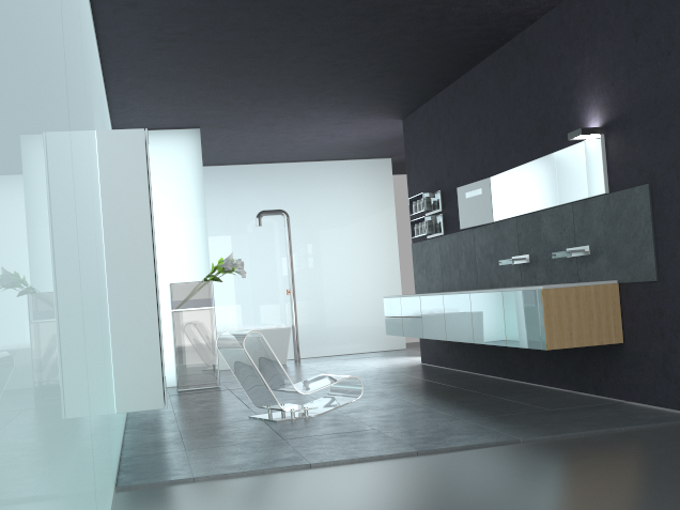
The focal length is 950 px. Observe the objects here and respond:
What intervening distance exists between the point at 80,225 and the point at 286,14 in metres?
4.82

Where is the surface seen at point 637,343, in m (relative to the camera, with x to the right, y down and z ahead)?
(2.56, 0.76, 8.09)

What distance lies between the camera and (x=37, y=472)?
7.29ft

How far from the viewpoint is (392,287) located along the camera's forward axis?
1854 cm

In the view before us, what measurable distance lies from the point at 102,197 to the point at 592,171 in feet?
14.2

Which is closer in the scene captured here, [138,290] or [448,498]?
[448,498]

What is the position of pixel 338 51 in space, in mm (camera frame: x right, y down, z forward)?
(-16, -2209, 10361)

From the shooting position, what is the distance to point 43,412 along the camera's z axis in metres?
2.42

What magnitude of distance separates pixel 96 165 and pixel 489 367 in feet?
20.3

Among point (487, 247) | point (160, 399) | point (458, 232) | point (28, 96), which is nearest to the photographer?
point (28, 96)

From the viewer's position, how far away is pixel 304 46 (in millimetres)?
10045

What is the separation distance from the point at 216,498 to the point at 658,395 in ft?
13.2

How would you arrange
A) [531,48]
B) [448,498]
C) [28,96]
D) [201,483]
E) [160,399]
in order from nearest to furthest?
[28,96] < [448,498] < [201,483] < [160,399] < [531,48]

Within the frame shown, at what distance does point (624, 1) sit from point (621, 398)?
3453 mm

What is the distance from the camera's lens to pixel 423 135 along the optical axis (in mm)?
13721

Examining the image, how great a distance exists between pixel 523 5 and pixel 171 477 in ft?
18.3

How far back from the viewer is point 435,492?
5.34m

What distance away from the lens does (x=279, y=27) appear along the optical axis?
928cm

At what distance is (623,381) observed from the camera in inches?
330

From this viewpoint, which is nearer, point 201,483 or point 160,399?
point 201,483

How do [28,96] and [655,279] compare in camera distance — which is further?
[655,279]

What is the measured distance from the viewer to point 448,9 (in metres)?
9.07

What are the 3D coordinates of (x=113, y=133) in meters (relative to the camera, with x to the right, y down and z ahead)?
(-1.77, -0.96, 7.50)
